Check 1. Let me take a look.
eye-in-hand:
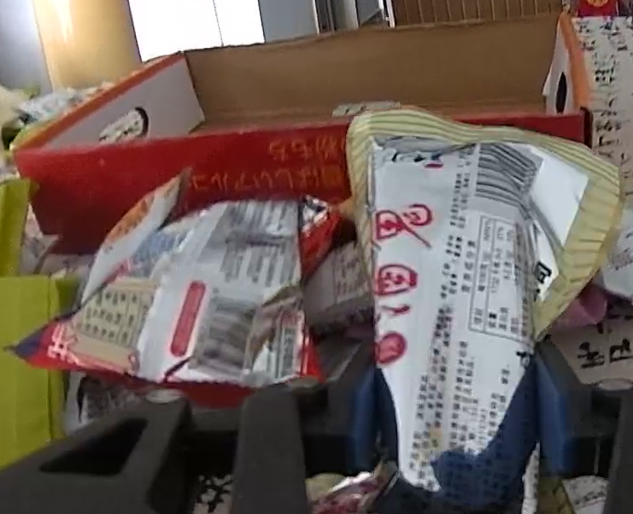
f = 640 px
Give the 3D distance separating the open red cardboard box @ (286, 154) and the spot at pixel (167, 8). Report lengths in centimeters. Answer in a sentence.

The distance of the open red cardboard box @ (286, 154) from the spot at pixel (167, 8) is about 302.4 cm.

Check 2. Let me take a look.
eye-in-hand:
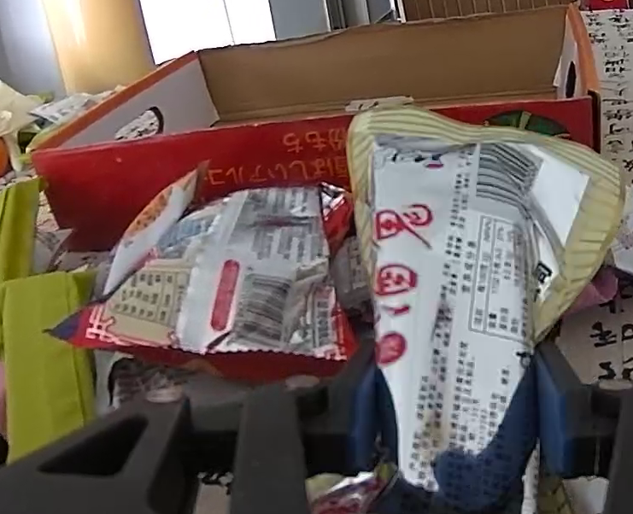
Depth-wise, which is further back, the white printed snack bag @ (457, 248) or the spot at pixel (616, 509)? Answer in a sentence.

Of the white printed snack bag @ (457, 248) and the spot at pixel (616, 509), the camera is farther from the white printed snack bag @ (457, 248).

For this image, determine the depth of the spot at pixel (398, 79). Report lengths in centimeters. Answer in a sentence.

The spot at pixel (398, 79) has a depth from the camera of 49.4 cm.

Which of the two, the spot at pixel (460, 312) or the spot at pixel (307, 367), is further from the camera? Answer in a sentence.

Between the spot at pixel (460, 312) and the spot at pixel (307, 367), the object deeper in the scene is the spot at pixel (307, 367).

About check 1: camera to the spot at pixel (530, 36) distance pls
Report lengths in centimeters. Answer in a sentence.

In camera coordinates, the spot at pixel (530, 36) has a depth of 43.2 cm.

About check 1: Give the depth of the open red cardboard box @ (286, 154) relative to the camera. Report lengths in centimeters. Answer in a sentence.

In camera coordinates, the open red cardboard box @ (286, 154) has a depth of 29.3 cm.

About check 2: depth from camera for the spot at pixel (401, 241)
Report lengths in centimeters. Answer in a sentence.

Relative to the camera, the spot at pixel (401, 241) sits at a depth of 12.6 cm.

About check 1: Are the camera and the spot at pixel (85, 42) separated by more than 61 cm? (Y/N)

Y

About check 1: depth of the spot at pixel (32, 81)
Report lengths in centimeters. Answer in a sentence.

The scene depth at the spot at pixel (32, 81) is 346.6 cm.

